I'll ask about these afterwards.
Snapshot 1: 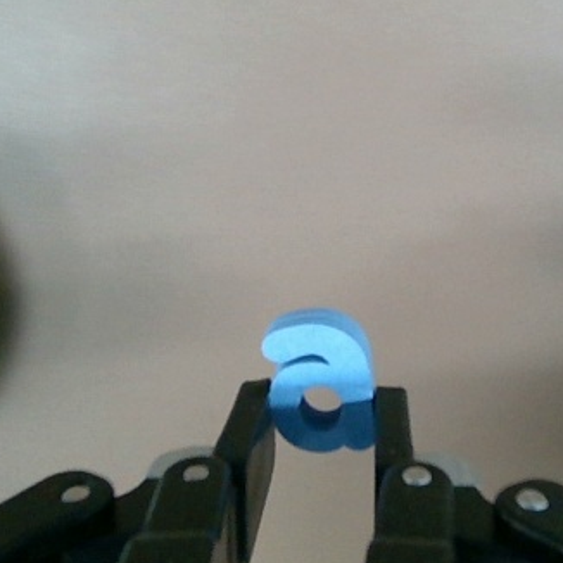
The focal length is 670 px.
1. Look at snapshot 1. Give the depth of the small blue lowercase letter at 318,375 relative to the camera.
14.6 cm.
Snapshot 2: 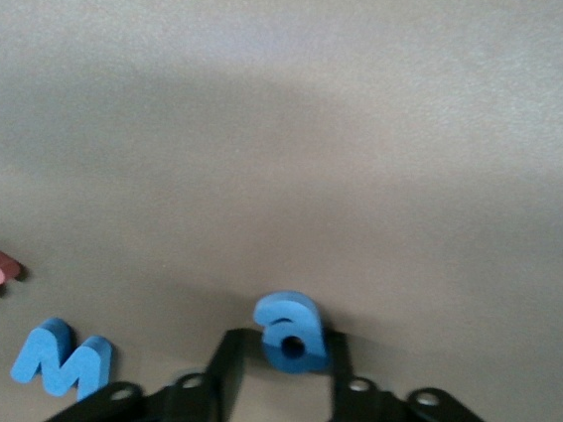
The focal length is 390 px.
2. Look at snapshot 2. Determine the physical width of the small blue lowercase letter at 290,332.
2.4 cm.
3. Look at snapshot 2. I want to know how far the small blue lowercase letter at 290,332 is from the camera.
14.5 cm.
